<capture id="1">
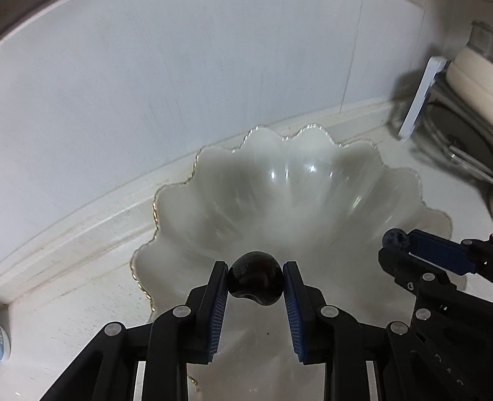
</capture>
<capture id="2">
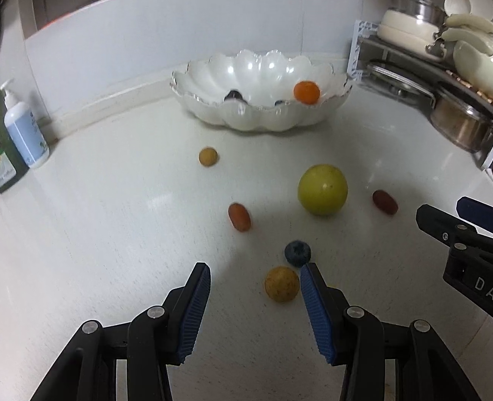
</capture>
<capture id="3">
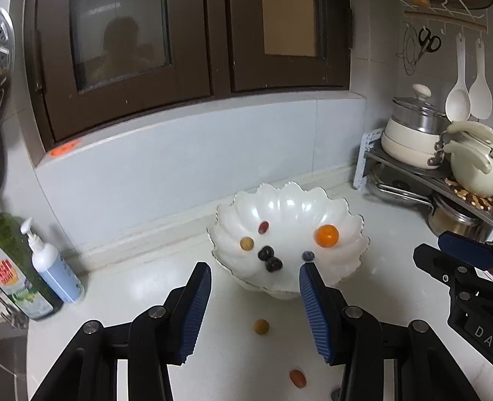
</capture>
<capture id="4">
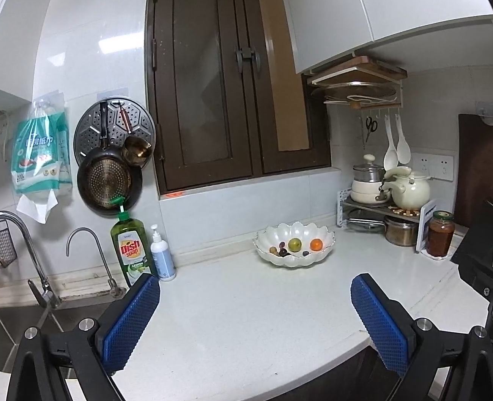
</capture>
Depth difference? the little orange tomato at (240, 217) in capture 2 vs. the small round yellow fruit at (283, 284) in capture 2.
2.0 inches.
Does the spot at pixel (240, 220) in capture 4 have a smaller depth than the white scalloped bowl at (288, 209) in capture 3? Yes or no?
No.
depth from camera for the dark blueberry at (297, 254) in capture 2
7.0 inches.
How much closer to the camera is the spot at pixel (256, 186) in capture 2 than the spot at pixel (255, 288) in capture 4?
14.8 inches.
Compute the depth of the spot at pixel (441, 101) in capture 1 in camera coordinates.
8.9 inches.
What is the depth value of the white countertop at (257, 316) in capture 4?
20.0 inches.
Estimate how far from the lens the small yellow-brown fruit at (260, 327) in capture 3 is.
11.7 inches.
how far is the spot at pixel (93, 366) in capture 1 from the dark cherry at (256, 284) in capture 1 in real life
3.2 inches.
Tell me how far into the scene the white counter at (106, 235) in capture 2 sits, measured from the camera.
8.2 inches.
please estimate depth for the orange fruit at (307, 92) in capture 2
13.5 inches.
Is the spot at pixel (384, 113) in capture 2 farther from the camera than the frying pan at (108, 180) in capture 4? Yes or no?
No.
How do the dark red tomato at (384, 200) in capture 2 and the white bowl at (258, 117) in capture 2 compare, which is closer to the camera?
The dark red tomato.
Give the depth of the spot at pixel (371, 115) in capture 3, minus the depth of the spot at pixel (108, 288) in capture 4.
-3.7 inches.
